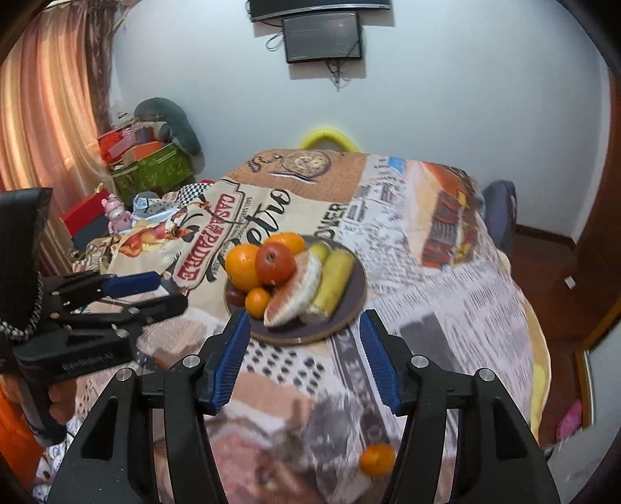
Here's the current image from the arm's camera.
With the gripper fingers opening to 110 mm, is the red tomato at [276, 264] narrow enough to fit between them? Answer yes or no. Yes
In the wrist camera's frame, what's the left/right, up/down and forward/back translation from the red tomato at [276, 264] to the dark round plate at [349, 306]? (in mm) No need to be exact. 87 mm to the right / 53 mm down / 20 mm forward
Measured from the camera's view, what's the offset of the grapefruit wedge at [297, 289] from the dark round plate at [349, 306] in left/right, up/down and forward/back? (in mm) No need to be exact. 63 mm to the left / 25 mm up / 23 mm back
